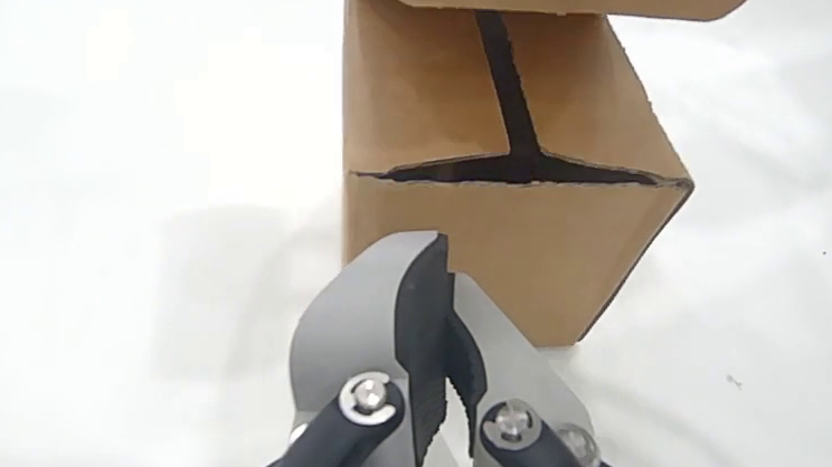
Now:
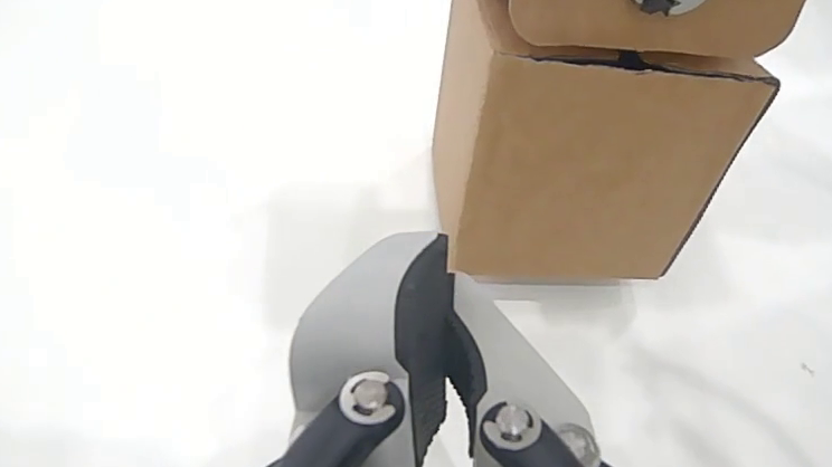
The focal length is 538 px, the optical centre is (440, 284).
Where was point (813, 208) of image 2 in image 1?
[739, 196]
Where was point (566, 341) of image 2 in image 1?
hidden
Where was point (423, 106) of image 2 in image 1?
[324, 116]
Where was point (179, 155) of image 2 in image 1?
[51, 190]
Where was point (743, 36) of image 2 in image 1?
moved
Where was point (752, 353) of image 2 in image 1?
[678, 358]
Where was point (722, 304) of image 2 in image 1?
[646, 307]
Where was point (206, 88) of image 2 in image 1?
[83, 113]
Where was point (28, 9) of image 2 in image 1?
out of view
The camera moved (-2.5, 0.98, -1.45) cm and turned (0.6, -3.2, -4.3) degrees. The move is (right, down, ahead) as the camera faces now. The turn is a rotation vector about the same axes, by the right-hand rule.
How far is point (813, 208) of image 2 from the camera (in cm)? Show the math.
In image 1: (739, 196)
Lens distortion: too large to triangulate
Estimated depth ≈ 25.9 cm
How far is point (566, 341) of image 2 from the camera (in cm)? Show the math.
In image 1: hidden, so can't triangulate
Estimated depth ≈ 20.1 cm
